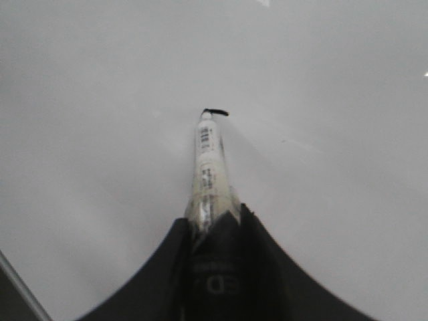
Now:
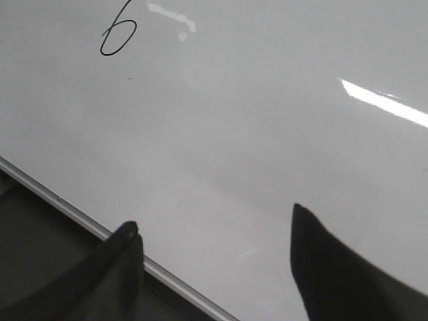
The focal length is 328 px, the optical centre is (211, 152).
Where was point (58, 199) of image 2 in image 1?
out of view
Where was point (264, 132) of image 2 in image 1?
out of view
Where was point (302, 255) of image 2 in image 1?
on the gripper
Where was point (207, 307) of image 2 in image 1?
out of view
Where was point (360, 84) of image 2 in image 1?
out of view
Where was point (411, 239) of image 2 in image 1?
out of view
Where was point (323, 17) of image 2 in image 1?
out of view
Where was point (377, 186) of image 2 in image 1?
out of view
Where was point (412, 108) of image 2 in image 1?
out of view
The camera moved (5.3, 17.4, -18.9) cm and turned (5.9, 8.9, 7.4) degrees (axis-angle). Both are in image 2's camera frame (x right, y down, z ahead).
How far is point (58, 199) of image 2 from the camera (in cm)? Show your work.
In image 1: out of view, so can't triangulate
Depth ≈ 47.6 cm
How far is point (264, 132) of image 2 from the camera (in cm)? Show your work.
In image 1: out of view, so can't triangulate
Depth ≈ 34.7 cm
